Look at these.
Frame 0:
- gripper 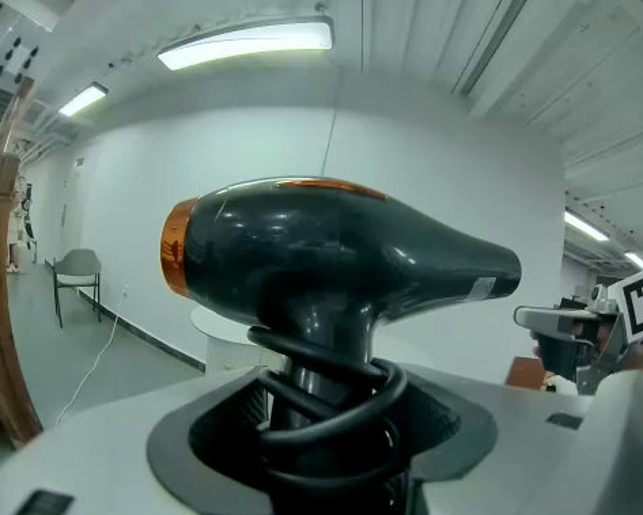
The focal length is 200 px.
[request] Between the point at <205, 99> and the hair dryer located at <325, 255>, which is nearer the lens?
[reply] The hair dryer located at <325, 255>
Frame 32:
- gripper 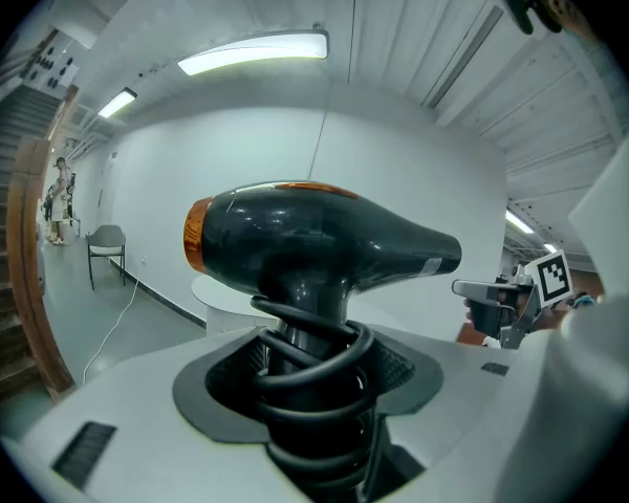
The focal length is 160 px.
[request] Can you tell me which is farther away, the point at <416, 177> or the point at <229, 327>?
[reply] The point at <416, 177>
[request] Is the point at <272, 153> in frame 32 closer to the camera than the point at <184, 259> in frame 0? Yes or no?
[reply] No
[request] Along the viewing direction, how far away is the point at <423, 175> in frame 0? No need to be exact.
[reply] 1209 mm
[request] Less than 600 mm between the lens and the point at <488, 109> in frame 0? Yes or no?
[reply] No
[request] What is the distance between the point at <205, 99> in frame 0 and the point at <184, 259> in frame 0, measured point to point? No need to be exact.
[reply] 2150 mm
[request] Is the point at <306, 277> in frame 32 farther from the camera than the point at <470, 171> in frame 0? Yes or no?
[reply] No
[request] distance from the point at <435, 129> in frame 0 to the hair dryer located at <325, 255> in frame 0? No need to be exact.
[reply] 1614 mm
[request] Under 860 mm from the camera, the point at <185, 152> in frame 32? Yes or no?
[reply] No
